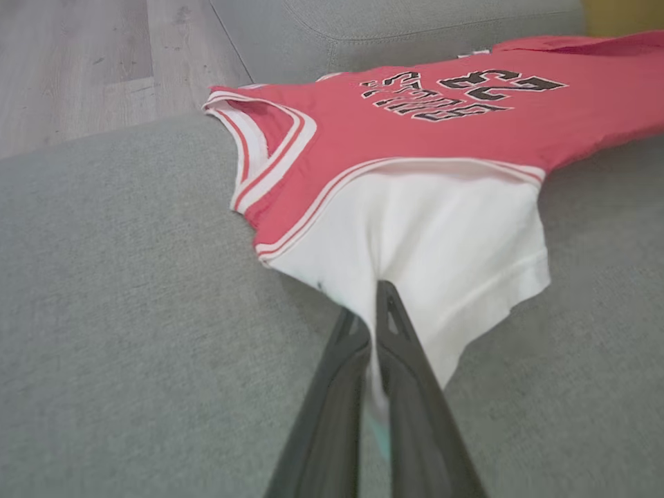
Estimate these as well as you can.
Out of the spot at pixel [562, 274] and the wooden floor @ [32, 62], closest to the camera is the spot at pixel [562, 274].
